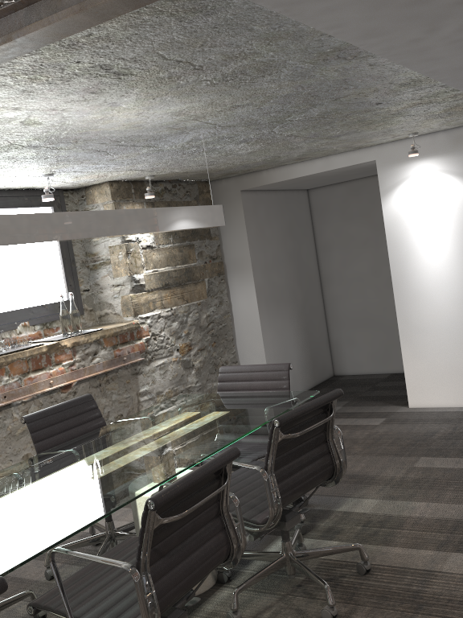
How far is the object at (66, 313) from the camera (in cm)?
494.7
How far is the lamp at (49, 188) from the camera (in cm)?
458.9
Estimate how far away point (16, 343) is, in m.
4.604
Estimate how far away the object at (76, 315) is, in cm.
502.6
